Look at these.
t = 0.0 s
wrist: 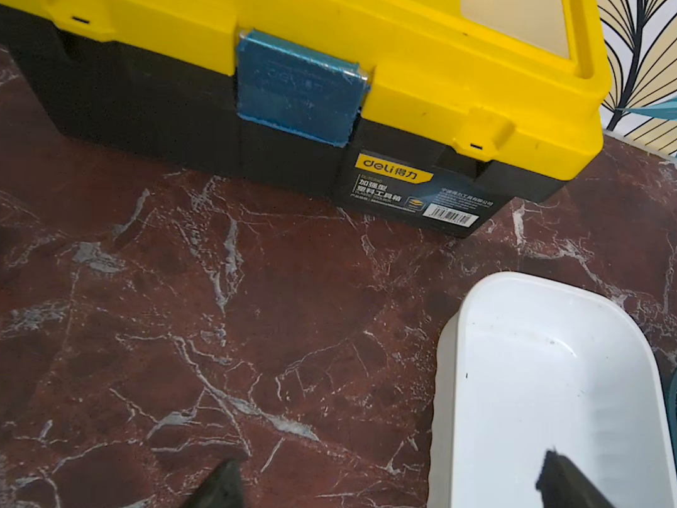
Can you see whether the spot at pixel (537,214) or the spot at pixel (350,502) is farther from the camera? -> spot at pixel (537,214)
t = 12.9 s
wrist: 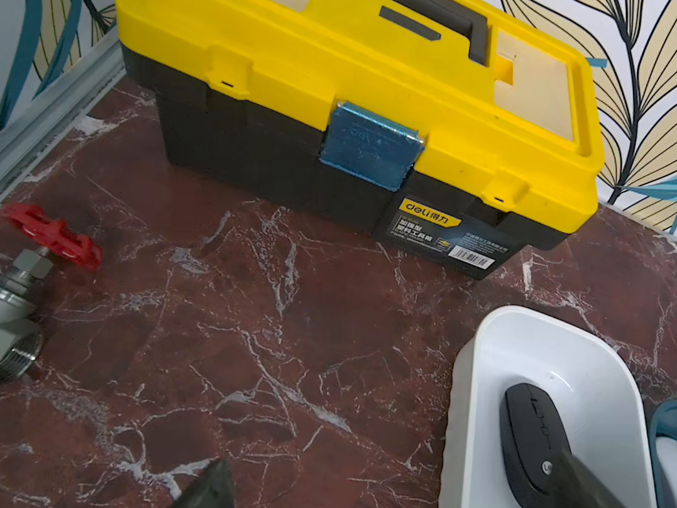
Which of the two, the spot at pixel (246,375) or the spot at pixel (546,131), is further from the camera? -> spot at pixel (246,375)
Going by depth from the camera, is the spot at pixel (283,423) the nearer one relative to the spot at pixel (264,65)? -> No
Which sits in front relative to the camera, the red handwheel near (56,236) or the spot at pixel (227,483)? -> spot at pixel (227,483)
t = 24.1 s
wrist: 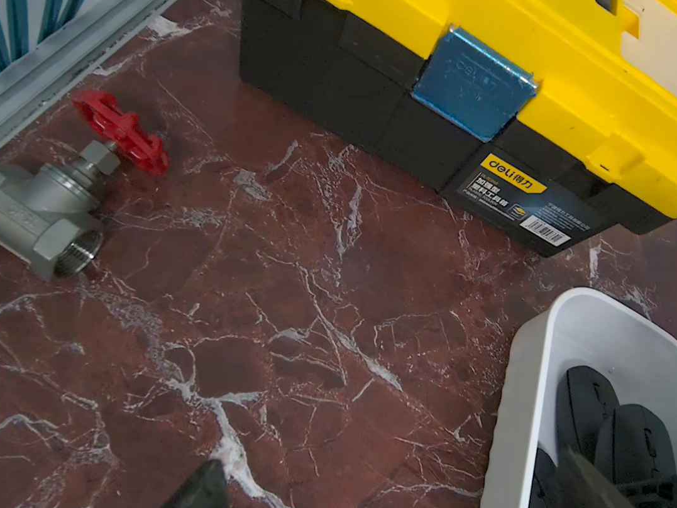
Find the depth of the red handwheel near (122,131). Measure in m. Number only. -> 0.273
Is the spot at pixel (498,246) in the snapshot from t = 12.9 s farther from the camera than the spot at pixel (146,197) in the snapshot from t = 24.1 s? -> Yes
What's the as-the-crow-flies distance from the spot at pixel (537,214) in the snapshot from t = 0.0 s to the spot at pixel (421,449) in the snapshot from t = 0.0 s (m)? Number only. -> 0.243
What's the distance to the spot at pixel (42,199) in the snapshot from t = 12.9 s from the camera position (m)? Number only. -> 0.370
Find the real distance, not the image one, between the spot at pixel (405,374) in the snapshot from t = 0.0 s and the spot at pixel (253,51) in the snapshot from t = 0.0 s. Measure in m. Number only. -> 0.229
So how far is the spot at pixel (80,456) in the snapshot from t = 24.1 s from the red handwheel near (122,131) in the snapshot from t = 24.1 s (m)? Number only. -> 0.176
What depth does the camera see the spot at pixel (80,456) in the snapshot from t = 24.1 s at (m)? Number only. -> 0.260
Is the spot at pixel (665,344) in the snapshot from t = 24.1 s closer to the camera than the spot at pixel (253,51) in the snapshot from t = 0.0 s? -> No
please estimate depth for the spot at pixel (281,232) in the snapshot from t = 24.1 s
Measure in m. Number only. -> 0.336
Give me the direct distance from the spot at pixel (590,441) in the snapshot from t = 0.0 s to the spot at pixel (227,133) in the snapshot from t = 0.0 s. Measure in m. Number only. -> 0.351
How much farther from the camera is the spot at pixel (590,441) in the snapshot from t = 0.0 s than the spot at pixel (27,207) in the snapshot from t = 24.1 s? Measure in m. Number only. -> 0.060
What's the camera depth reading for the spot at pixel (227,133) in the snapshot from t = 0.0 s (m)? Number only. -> 0.287
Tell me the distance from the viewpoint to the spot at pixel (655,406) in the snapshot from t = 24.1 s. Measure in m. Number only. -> 0.345
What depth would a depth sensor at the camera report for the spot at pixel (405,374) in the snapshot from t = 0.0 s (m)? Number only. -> 0.320
